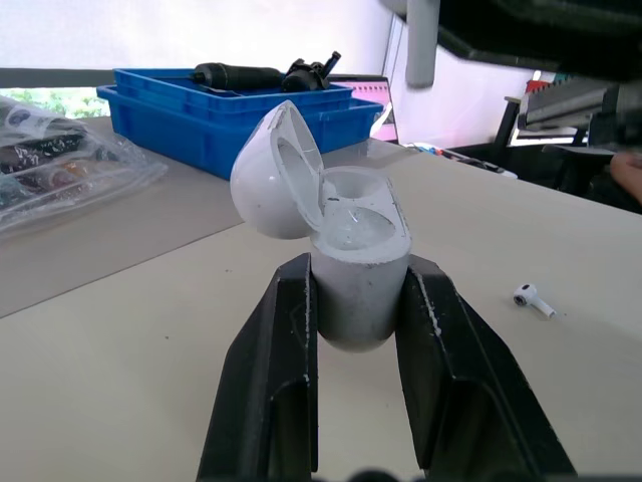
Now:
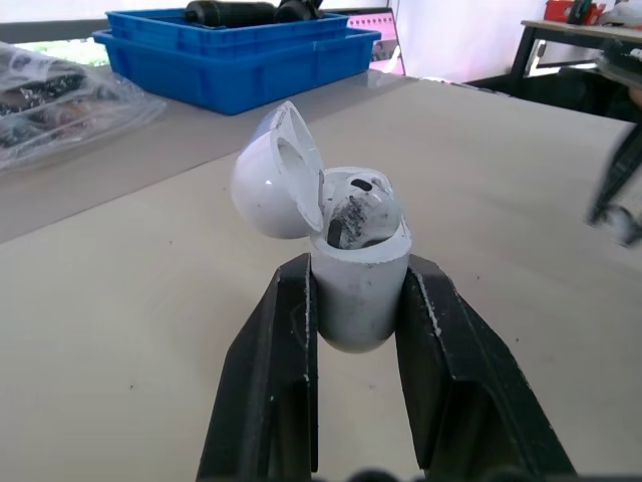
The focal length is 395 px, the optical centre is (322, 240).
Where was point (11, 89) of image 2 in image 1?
[5, 147]
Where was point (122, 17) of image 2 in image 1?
[129, 75]
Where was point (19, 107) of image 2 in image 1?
[10, 167]
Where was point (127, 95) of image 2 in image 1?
[128, 157]
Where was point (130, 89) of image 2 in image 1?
[132, 151]
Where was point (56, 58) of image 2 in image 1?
[57, 116]
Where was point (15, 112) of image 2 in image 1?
[5, 173]
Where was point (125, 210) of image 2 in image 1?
[118, 294]
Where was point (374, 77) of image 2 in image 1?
[375, 147]
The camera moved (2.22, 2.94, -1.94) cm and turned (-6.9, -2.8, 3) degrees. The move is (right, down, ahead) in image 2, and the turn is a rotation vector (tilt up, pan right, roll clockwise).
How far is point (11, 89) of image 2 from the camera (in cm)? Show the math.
In image 1: (5, 147)
Lens distortion: too large to triangulate
Depth ~ 31.9 cm
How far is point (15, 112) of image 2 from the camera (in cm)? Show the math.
In image 1: (5, 173)
Lens distortion: small
Without the rotation = (5, 173) rotated by (6.9, 2.8, -3) degrees = (24, 143)
Disparity in y = 143 - 112 = 31 px
Pixels from centre = 143 - 240 = -97 px
Depth = (focal length * move down - pixels from centre * move ahead) / disparity = (395 * 2.94 - (-97) * (-1.94)) / 31 = (1161.3 - 188.18) / 31 = 973.12 / 31 = 31.4 cm
